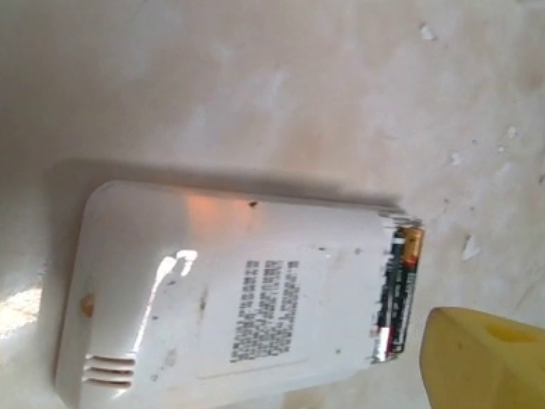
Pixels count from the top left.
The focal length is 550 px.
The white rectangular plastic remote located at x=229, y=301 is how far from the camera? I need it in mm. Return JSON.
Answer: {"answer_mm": 132}
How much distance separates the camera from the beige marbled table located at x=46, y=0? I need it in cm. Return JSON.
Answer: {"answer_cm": 11.9}
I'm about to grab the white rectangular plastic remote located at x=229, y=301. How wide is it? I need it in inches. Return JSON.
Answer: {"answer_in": 2.1}
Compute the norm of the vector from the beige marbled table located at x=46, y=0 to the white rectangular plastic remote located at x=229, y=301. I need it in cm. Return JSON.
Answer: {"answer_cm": 8.1}
